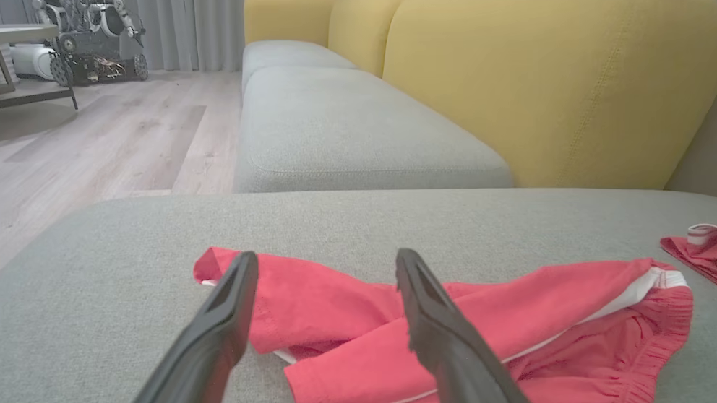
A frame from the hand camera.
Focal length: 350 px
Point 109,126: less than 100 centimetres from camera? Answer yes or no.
no
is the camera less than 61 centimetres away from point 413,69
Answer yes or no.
no
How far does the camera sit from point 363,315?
22.8 centimetres
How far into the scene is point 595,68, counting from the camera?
65.4 centimetres
